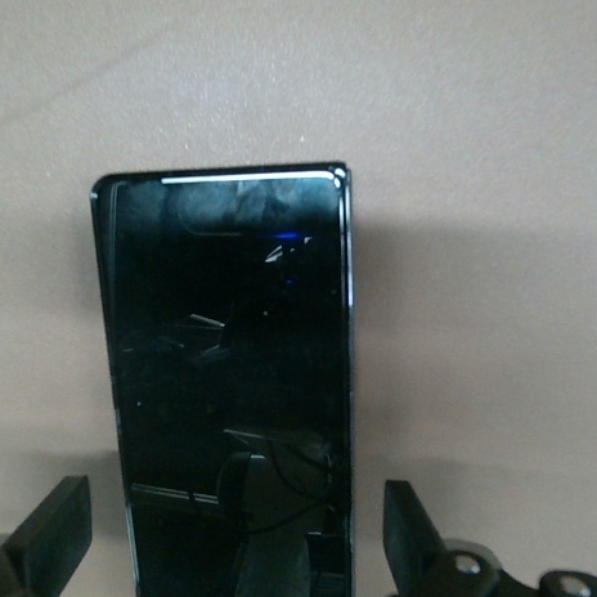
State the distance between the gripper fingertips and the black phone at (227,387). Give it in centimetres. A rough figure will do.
Close to 4 centimetres.
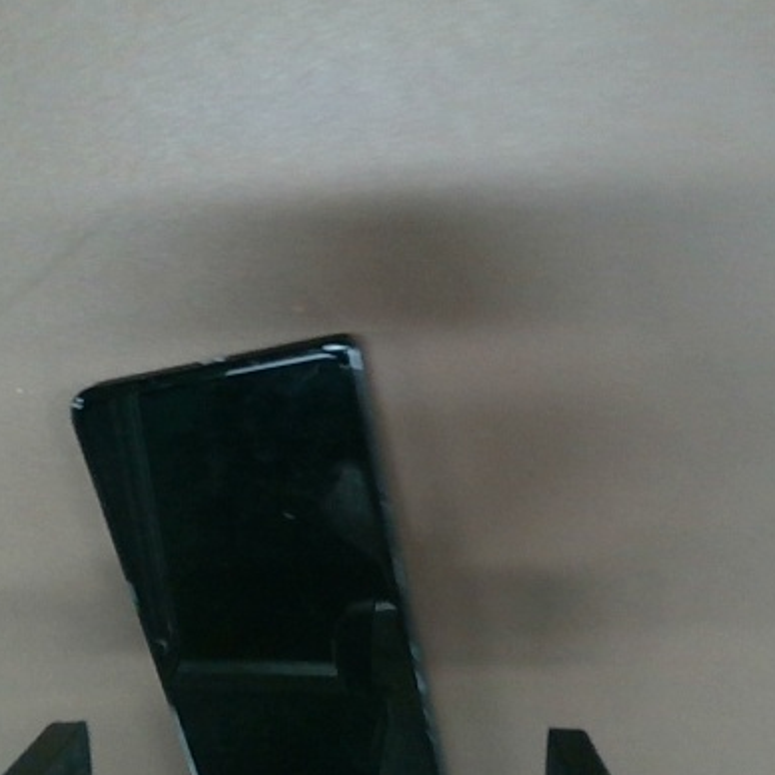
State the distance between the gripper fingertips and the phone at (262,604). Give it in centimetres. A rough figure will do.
Close to 5 centimetres.
